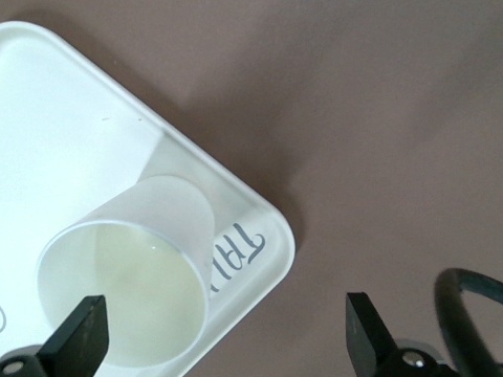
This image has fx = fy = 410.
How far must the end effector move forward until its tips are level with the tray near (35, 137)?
8.8 centimetres more.
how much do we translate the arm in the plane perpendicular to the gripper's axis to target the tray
Approximately 12.0 centimetres left and 5.9 centimetres up.
